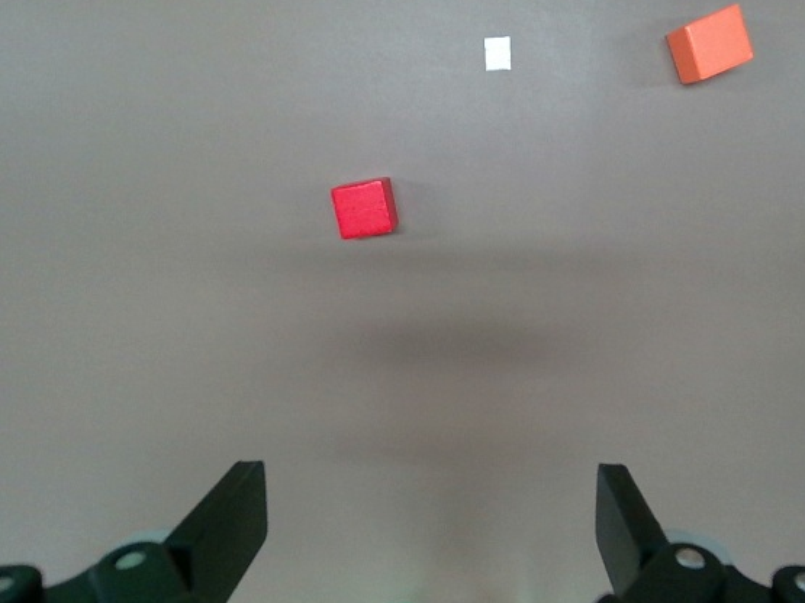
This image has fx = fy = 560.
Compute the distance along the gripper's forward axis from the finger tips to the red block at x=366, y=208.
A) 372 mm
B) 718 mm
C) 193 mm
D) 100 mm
A)

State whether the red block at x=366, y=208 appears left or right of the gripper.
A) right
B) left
B)

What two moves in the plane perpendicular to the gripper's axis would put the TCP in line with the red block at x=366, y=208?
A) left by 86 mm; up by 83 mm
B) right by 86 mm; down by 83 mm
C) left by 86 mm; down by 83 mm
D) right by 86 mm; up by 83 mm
A)

